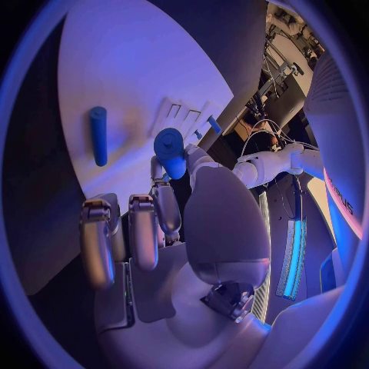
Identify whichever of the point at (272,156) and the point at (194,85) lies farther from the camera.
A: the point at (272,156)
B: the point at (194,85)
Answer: A
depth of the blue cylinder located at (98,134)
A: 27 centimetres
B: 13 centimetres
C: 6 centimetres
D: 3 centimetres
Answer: C
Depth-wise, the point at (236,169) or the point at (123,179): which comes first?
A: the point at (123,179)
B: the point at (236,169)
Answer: A
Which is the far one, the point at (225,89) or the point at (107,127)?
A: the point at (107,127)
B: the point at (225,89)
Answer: B
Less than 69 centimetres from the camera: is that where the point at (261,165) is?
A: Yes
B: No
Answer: A
